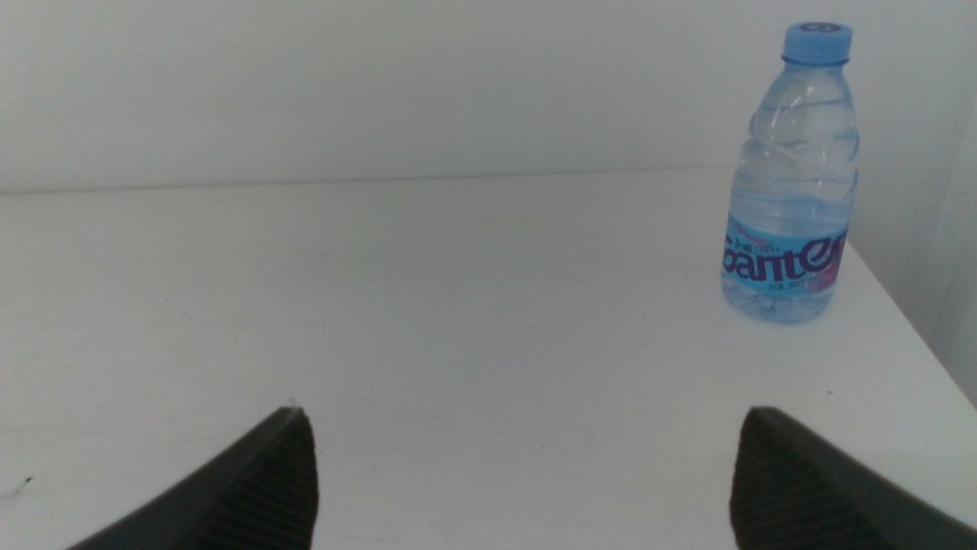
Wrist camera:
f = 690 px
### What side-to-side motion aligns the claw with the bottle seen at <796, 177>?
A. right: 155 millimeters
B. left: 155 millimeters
A. right: 155 millimeters

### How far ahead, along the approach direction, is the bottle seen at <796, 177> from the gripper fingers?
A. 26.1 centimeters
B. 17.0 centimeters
A. 26.1 centimeters

